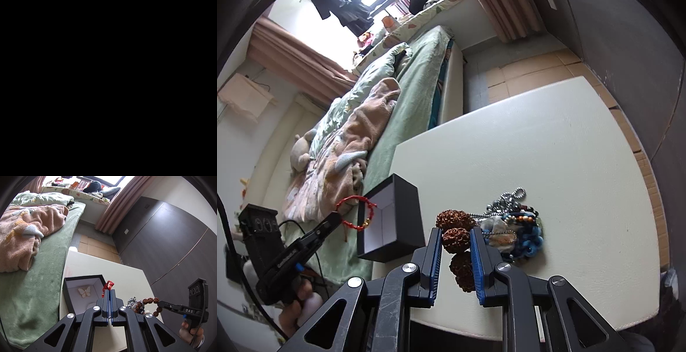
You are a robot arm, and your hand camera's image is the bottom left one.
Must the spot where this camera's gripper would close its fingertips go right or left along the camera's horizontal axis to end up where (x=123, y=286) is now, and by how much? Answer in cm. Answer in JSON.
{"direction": "right", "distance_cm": 5.9}

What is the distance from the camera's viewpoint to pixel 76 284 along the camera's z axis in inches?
8.09

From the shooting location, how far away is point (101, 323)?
66mm

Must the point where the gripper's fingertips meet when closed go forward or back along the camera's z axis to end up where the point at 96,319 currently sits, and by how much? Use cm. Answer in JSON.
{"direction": "back", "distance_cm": 6.2}

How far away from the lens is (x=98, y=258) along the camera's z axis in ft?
1.18

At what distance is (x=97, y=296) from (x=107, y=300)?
0.16 meters

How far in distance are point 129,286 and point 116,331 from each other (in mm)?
202

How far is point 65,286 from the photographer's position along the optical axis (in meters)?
0.16

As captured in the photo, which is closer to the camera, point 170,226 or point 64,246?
point 64,246

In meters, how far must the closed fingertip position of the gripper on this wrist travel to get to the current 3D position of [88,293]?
0.12

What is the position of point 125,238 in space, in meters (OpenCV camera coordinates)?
(0.275, -0.559, 1.361)

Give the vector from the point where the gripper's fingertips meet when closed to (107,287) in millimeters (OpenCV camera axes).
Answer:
(-2, -6, 1)

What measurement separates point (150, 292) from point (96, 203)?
167.2 cm

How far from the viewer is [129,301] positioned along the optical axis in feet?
0.96

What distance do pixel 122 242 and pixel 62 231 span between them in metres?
1.21

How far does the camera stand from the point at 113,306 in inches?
3.29

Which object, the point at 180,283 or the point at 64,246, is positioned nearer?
the point at 64,246

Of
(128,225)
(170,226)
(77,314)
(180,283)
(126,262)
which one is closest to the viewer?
(77,314)

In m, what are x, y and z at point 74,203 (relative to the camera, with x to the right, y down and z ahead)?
(-0.493, -0.952, 0.825)

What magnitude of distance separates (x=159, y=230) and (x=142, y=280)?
2.457 feet

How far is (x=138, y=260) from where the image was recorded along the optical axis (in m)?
1.02

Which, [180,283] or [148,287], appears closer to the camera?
[148,287]

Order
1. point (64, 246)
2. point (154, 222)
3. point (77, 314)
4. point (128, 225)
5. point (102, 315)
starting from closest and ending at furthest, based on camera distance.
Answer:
point (102, 315)
point (77, 314)
point (64, 246)
point (154, 222)
point (128, 225)

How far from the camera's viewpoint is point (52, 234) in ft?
0.95

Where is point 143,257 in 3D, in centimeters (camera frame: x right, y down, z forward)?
(41.7, -15.4, 95.3)

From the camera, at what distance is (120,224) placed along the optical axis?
1.57m

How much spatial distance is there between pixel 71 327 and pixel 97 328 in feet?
0.53
